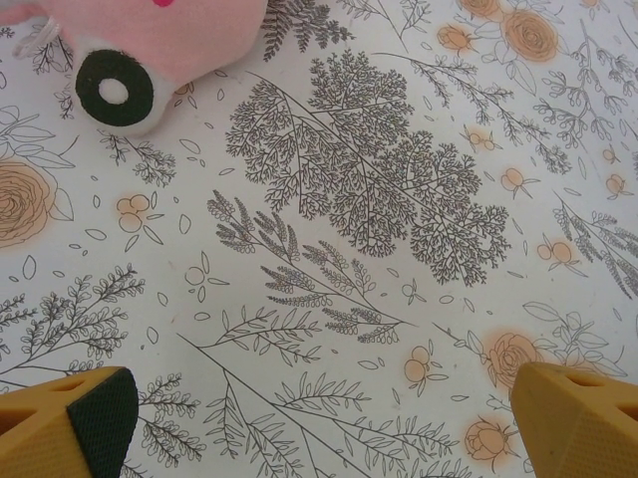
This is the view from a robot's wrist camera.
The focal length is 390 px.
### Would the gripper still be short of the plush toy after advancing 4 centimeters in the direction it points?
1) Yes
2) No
1

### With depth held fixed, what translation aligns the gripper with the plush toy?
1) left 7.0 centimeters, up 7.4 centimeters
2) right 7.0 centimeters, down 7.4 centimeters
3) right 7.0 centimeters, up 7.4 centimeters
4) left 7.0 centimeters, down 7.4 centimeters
1

